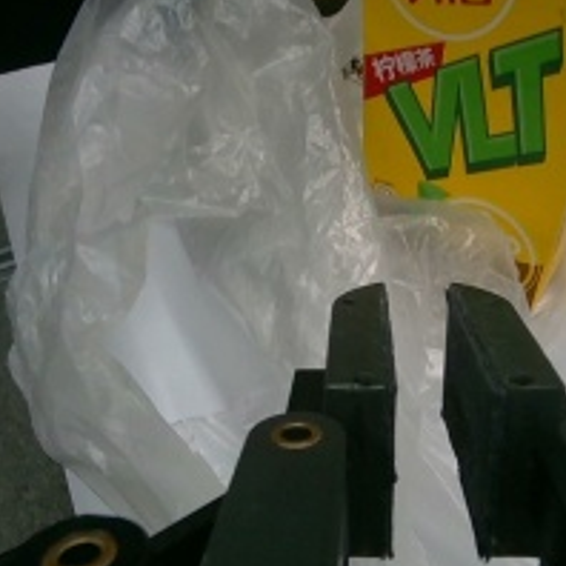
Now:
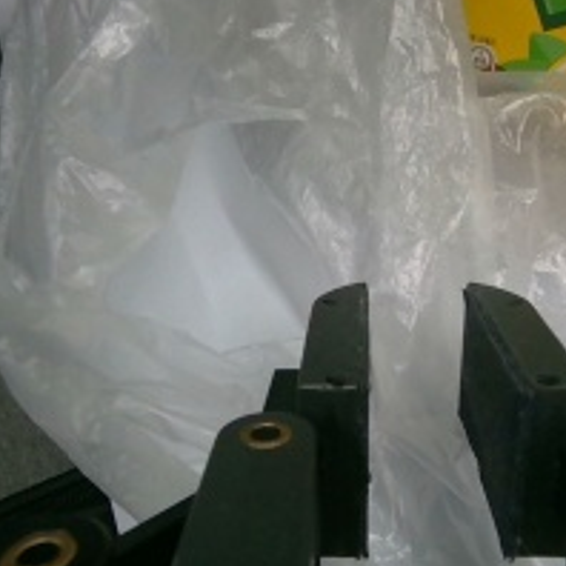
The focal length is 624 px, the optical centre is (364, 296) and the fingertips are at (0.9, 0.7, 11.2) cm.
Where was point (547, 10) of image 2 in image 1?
[427, 166]
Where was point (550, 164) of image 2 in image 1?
[436, 266]
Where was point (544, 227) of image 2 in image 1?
[432, 314]
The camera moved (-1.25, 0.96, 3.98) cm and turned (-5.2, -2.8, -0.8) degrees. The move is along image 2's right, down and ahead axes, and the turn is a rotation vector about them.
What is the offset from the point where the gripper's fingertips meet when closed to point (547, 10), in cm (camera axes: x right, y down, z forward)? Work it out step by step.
Match in image 1: (427, 166)
Lens distortion: small
With the camera's turn undone = (427, 166) rotated by (5.2, 2.8, 0.8) degrees = (462, 106)
Shift in y = 106 − 10 = 96 px
Pixels from centre = 106 − 296 = -190 px
Depth = (focal length × move down − pixels from centre × move ahead) ÷ shift = (624 × 0.96 − (-190) × 3.98) ÷ 96 = (599.04 − (-756.2)) ÷ 96 = 1355.24 ÷ 96 = 14.1 cm
Right of the camera = (x − centre x) × depth ÷ focal length = (547 − 364) × 14.1 ÷ 624 = 4.1 cm
Down from the camera = (y − centre y) × depth ÷ focal length = (10 − 296) × 14.1 ÷ 624 = -6.5 cm
Offset = (right, down, depth) − fingertips = (4.1, -6.5, 14.1) − (0.9, 0.7, 11.2) = (3.2, -7.2, 2.9) cm
Would the fingertips close on that exact spot? no
